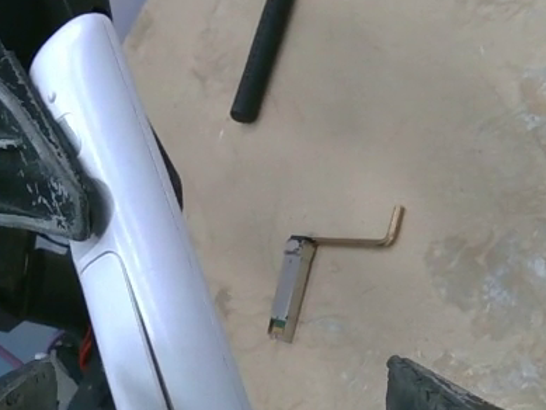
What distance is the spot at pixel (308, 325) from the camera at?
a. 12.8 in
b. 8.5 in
a. 12.8 in
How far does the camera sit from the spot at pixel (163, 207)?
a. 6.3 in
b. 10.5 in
a. 6.3 in
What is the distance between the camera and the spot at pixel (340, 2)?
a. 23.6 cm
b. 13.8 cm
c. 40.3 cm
c. 40.3 cm
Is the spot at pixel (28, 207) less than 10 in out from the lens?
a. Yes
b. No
a. Yes
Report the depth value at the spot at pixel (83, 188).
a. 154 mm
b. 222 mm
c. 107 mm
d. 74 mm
a. 154 mm
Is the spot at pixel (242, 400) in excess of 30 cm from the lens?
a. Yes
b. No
b. No
